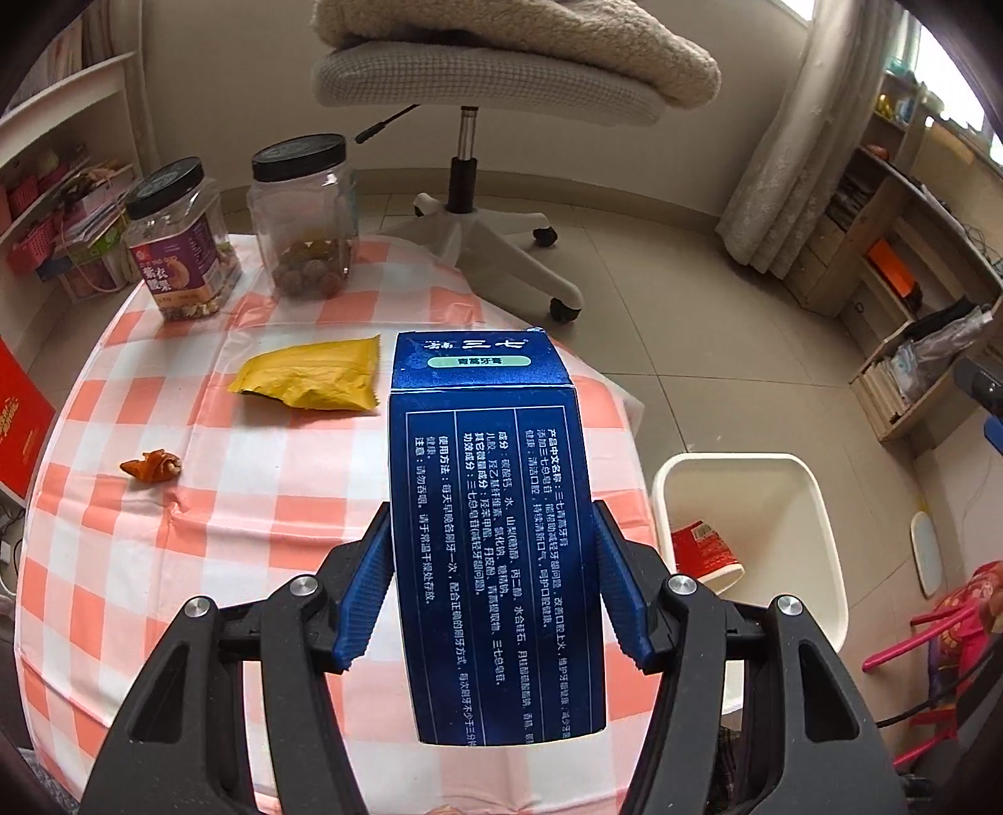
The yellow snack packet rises 0.9 in from the table.
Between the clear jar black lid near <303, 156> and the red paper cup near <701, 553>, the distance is 23.0 in.
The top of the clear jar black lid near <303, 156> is 6.1 in above the table.
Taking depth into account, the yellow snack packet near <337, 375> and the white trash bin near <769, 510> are 18.5 in apart.
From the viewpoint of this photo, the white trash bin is 13.9 in away.
